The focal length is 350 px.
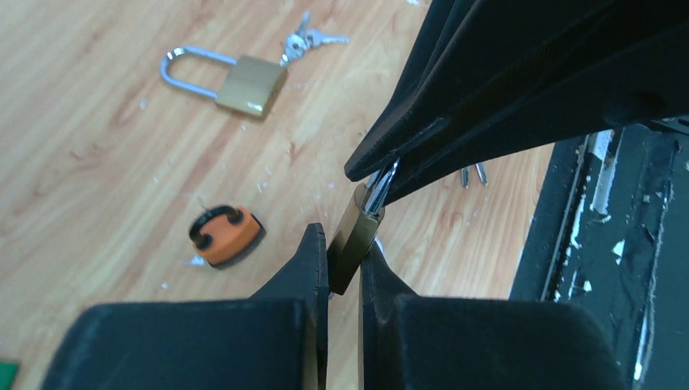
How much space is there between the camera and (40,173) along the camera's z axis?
0.952 ft

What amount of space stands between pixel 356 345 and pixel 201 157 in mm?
198

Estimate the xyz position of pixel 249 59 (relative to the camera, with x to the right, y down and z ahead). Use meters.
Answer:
(-0.092, -0.126, 0.318)

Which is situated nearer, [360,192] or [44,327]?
[360,192]

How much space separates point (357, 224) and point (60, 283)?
0.268 metres

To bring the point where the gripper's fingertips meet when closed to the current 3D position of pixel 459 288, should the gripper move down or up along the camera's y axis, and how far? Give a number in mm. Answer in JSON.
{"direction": "down", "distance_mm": 49}

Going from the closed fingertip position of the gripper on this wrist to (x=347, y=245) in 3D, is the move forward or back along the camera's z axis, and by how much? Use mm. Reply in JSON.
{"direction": "back", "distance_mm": 33}

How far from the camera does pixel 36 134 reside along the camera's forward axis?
303 millimetres

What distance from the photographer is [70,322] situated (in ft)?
0.818

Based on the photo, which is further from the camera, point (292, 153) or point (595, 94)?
point (292, 153)

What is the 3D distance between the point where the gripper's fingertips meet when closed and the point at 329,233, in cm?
12.8

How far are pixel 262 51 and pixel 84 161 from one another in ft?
0.607

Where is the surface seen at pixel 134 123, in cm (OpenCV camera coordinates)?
(-19.2, -6.6, 30.9)

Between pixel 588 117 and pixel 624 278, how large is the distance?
0.268 meters

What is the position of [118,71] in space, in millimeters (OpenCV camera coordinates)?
(-220, -120, 329)

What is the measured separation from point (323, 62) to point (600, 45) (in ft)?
0.998

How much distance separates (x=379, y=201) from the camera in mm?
110

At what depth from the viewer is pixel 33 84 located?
321mm

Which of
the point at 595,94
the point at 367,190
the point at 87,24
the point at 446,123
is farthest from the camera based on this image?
the point at 87,24

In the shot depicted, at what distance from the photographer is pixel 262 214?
28.1 cm

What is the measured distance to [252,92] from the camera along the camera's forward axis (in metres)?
0.305

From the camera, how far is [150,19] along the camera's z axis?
1.159ft

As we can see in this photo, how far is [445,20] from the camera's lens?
0.352 feet

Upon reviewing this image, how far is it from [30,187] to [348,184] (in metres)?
0.263

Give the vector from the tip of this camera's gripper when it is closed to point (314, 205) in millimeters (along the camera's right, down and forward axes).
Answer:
(-28, -13, 135)

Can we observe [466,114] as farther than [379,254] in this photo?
No

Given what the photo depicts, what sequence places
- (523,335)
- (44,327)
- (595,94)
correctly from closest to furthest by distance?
(523,335) → (595,94) → (44,327)
